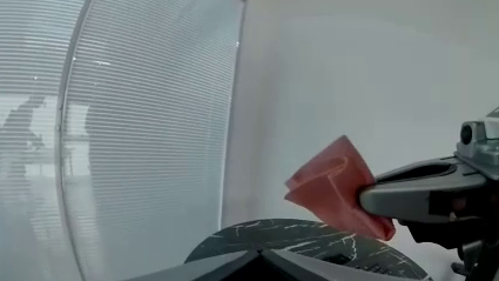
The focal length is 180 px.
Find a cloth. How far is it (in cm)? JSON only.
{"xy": [335, 186], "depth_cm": 15.7}
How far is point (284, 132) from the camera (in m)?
1.313
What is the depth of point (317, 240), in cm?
65.0
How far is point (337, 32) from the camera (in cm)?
101.4
